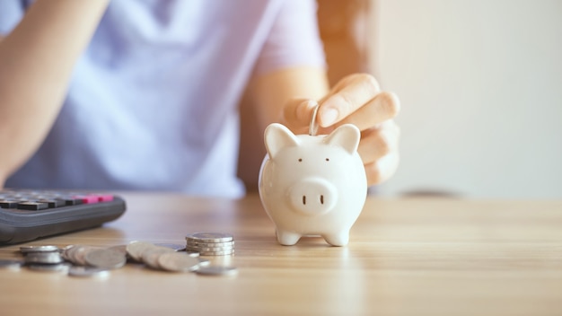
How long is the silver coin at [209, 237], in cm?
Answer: 2.6 cm
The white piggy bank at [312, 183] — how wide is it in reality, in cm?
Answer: 6.1 cm
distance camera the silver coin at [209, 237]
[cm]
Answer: 48.5 cm
